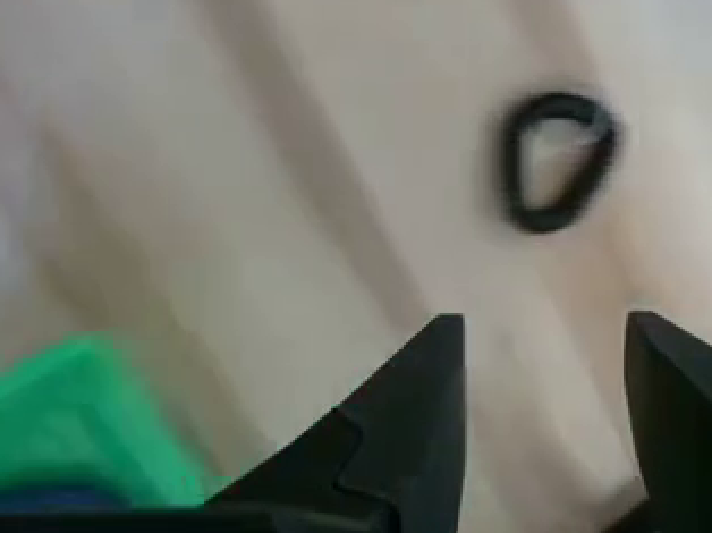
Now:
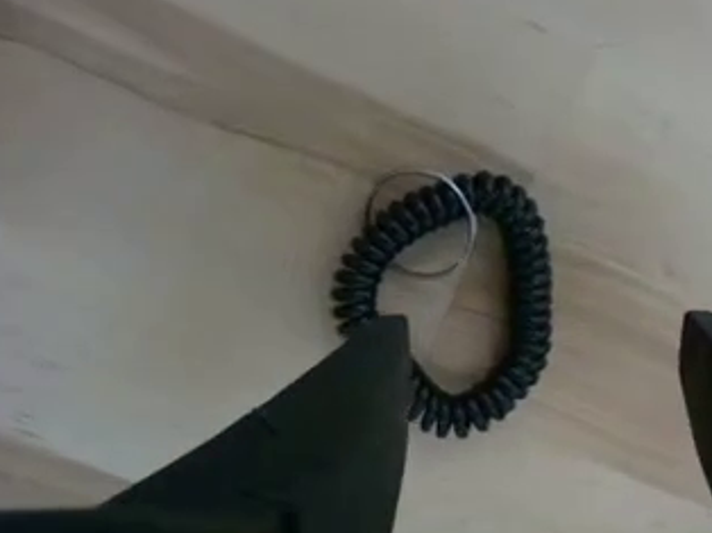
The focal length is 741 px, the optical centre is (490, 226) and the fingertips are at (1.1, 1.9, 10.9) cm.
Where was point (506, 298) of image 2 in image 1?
[589, 161]
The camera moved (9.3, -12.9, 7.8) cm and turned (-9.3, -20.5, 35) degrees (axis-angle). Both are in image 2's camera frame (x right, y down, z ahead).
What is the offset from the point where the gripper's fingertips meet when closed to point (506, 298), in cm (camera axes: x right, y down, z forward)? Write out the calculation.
In image 1: (589, 161)
Lens distortion: small
With the camera's turn undone = (589, 161) rotated by (9.3, 20.5, -35) degrees = (770, -109)
Disparity in y = -109 - 298 = -407 px
Pixels from centre = -109 - 226 = -335 px
Depth = (focal length · move down - pixels from centre · move ahead) / disparity = (741 · (-12.9) - (-335) · 7.8) / (-407) = (-9558.9 - (-2613)) / (-407) = -6945.9 / (-407) = 17.1 cm
Right of the camera = (x - centre x) · depth / focal length = (506 - 490) · 17.1 / 741 = 0.4 cm
Down from the camera = (y - centre y) · depth / focal length = (298 - 226) · 17.1 / 741 = 1.7 cm
Offset = (right, down, depth) - fingertips = (0.4, 1.7, 17.1) - (1.1, 1.9, 10.9) = (-0.7, -0.2, 6.2) cm
Between the fingers? no
